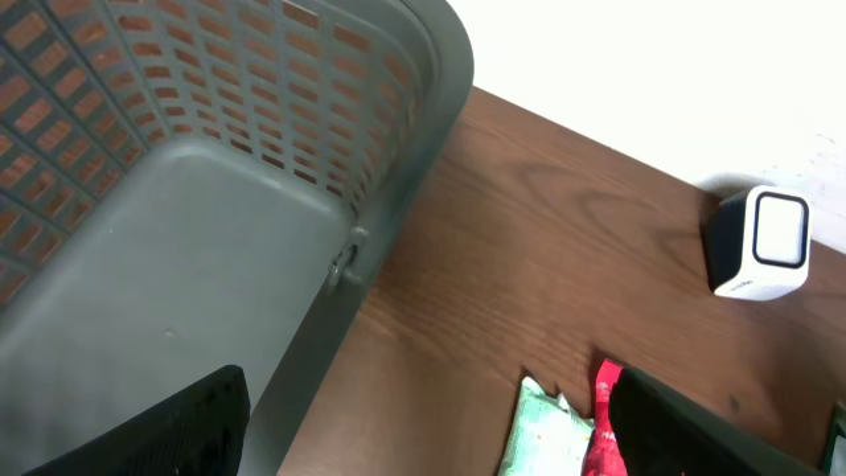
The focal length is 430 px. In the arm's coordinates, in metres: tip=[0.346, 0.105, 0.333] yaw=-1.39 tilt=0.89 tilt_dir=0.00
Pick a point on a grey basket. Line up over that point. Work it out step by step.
Grey basket: at (225, 126)
Spot straight below the gripper: (347, 417)
Offset right in the picture: about -0.145 m
Offset up in the picture: about 0.268 m
Picture right, in the arm's axes = (cos(yaw), sin(yaw)) = (cos(-1.39), sin(-1.39)) = (0.180, -0.984)
Picture up, in the arm's axes = (-sin(yaw), cos(yaw)) = (0.984, 0.180)
Move = offset right * picture right + offset up * picture up = -0.145 * (0.180, -0.984) + 0.268 * (0.984, 0.180) = (0.238, 0.191) m
Target = tip + move = (0.346, 0.105) + (0.238, 0.191) = (0.584, 0.296) m
Distance to move = sqrt(0.238^2 + 0.191^2) = 0.305 m
Lined up before the move (within 0.02 m)? 0.305 >= 0.02, so no
